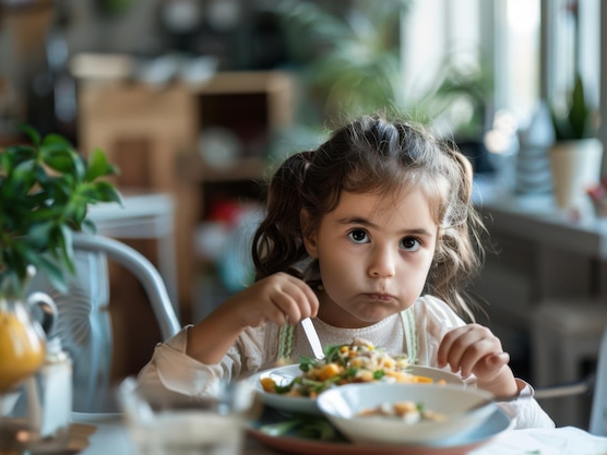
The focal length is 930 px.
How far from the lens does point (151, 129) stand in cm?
468

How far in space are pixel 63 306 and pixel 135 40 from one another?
382cm

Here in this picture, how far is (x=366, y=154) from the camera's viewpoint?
4.17ft

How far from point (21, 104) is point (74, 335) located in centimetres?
367

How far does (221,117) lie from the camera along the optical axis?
5.21 metres

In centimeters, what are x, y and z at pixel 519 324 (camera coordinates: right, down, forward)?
(75, 34, 321)

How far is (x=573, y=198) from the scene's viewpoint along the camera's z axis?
2.75m

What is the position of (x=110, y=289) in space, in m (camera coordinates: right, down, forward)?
(-0.93, 0.30, 4.50)

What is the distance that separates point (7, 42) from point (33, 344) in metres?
4.52

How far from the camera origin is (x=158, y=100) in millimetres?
4686

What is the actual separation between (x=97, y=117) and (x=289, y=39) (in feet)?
3.95

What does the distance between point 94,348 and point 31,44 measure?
3.79 meters

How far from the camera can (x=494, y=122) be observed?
11.6 feet

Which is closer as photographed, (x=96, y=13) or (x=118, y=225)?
(x=118, y=225)

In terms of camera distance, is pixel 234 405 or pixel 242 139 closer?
pixel 234 405

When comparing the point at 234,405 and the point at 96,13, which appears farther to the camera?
the point at 96,13

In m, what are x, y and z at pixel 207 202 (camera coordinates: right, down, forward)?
(-0.52, -0.14, 5.09)

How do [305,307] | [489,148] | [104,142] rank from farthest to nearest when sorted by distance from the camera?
1. [104,142]
2. [489,148]
3. [305,307]

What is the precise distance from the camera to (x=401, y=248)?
119 centimetres

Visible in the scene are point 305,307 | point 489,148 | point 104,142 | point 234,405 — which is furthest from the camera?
point 104,142

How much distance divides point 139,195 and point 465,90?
1478 mm

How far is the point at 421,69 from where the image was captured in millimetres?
4527

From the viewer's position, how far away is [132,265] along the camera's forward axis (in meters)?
1.57
